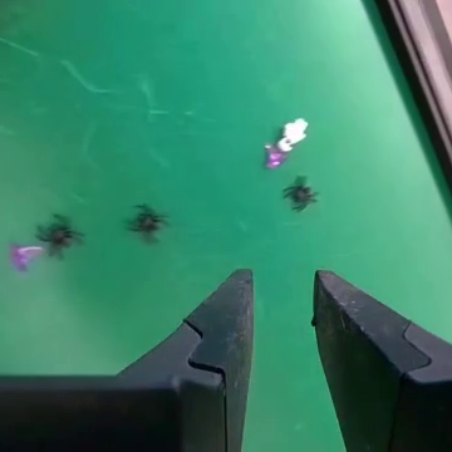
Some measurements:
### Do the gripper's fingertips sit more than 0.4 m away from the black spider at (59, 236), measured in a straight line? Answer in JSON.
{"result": false}

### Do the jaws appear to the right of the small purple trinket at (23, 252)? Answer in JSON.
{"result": true}

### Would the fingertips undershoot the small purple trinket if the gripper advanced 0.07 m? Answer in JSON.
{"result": true}

